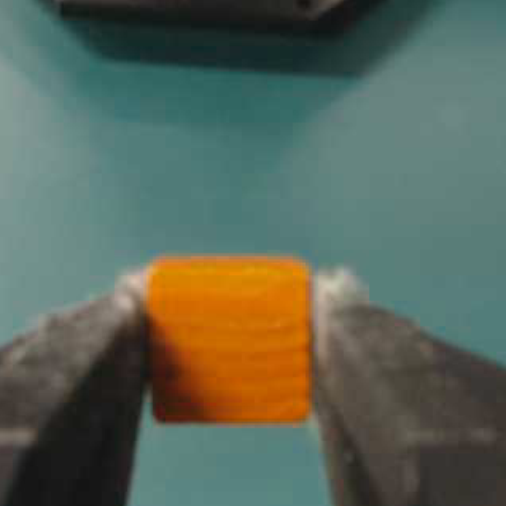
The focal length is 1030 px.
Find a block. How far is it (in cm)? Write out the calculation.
Position in the image: (229, 338)
Edges: (228, 256), (228, 424)
Span in pixels = 424 - 256 = 168 px
Physical span ≈ 2.4 cm
Depth = focal length * physical span / span in pixels = 1030 * 2.4 / 168 = 14.7 cm
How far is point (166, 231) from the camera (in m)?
0.303
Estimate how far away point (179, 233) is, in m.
0.303
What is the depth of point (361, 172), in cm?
32.2
